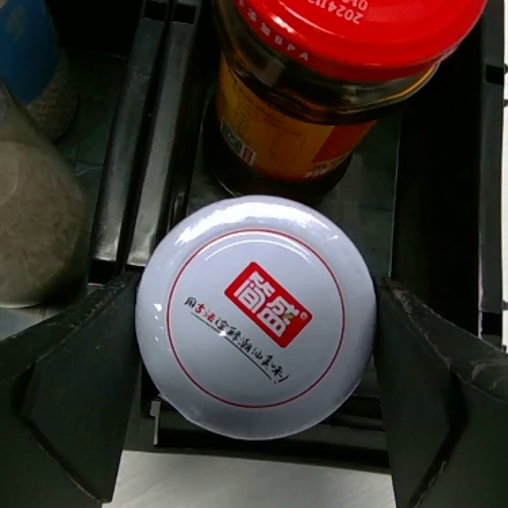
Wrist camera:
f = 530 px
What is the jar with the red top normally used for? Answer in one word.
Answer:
Storage
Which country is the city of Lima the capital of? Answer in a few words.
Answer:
Peru
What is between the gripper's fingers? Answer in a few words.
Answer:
A round white lid
Would you mind estimating how wide the red logo at pixel (257, 316) is? Answer in inches. Answer in JSON.
Answer:
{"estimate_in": 0.4}
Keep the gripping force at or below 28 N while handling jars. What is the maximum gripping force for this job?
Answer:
The maximum gripping force is 28 N.
How long would the red logo at pixel (257, 316) be if I held it up to a ruler? Answer in inches. Answer in JSON.
Answer:
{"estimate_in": 0.8}
Give the depth of the red logo at pixel (257, 316) relative to the camera. Answer in inches. Answer in JSON.
Answer:
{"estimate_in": 4.9}
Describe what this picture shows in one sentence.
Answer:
Two dark gripper fingers are on either side of a round white lid with a red logo, with a red-topped jar behind it in a black container and other containers off to the left.
